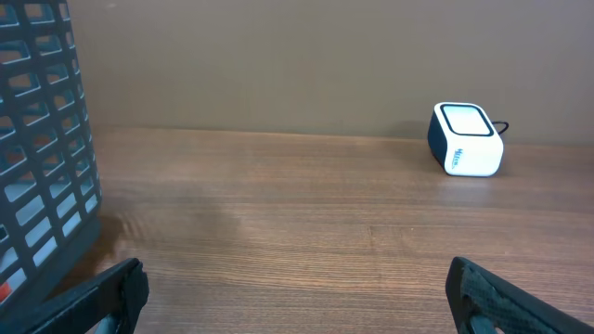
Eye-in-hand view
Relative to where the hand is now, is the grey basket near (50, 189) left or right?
Left.
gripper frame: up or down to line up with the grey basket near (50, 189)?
Down.
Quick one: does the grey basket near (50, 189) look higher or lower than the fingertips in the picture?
Higher.
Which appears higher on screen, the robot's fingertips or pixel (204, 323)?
The robot's fingertips.
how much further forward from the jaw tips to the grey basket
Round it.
Around 16 cm.
